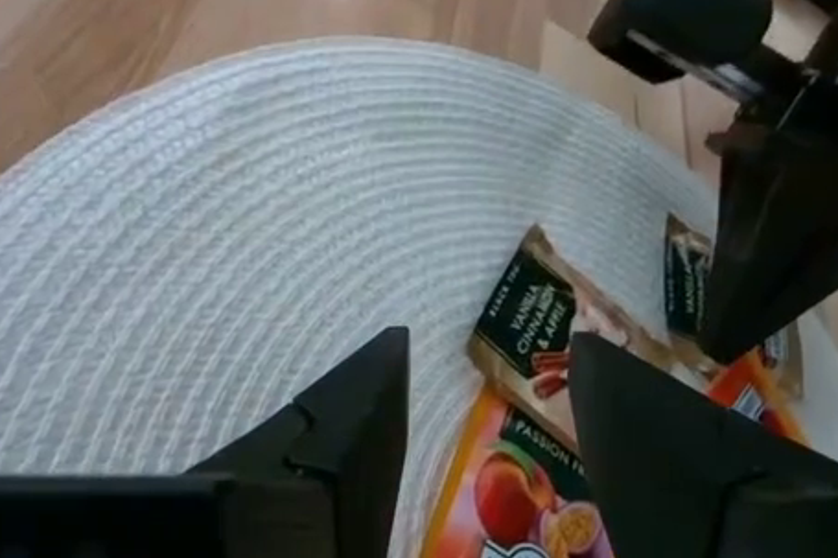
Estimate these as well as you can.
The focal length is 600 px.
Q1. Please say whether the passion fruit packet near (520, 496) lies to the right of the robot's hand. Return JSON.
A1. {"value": true}

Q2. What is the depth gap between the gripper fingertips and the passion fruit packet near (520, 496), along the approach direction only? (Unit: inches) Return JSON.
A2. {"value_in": 1.7}

